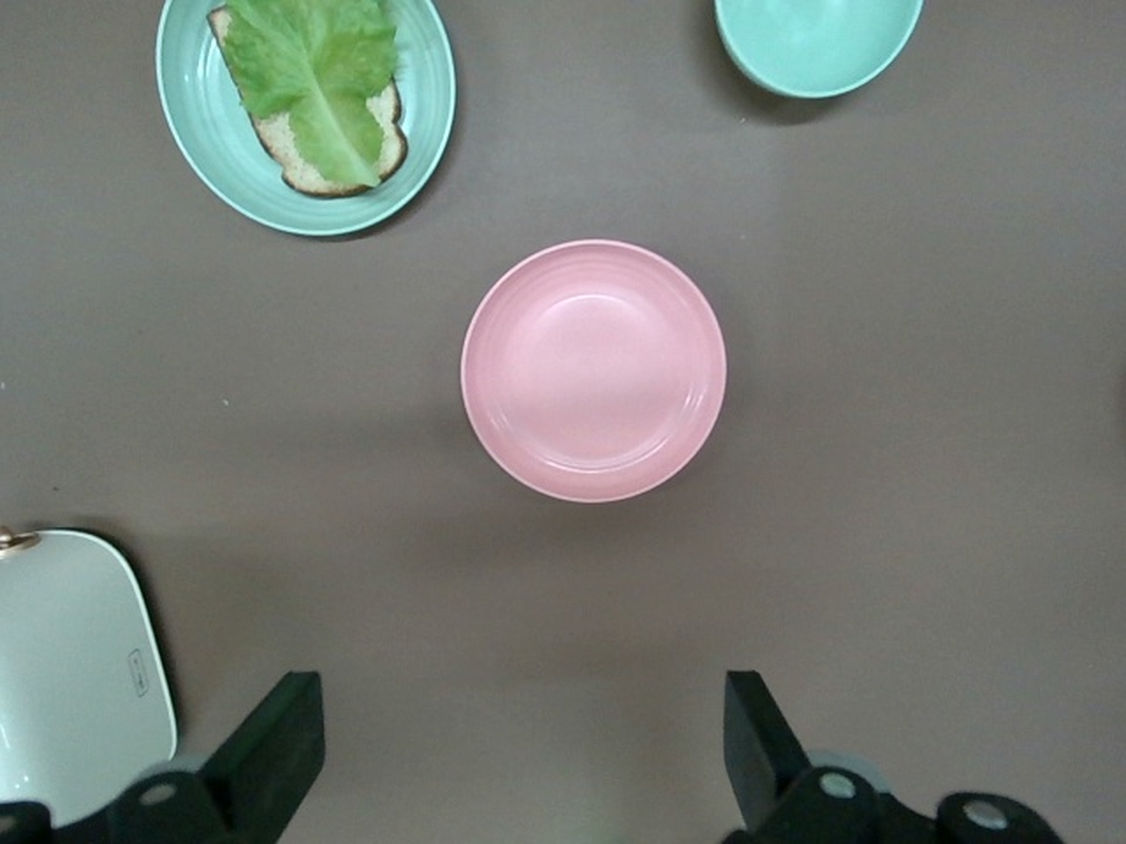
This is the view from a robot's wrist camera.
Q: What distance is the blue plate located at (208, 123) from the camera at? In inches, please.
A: 18.7in.
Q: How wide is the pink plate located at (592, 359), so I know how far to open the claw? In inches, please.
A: 7.7in.
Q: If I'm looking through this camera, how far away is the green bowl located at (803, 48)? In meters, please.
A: 0.472m.
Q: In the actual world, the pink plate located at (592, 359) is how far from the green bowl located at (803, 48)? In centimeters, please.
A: 26.3cm.
